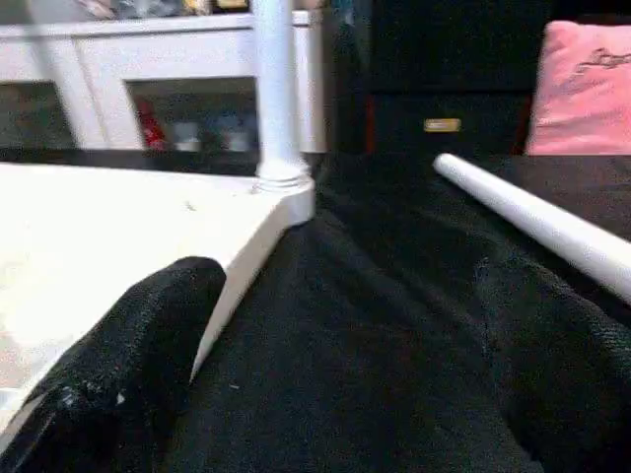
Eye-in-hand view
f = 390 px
Q1. From this vantage point, how far off is the spot at pixel (487, 413)? No need to be exact.
A1. Roughly 21 centimetres.

Q2. the depth at the spot at pixel (487, 252)? No need to be exact.
A2. Roughly 34 centimetres.

Q3. Kindly provide the distance between the spot at pixel (487, 413) and the spot at pixel (487, 252). No need to be exact.
A3. Roughly 17 centimetres.

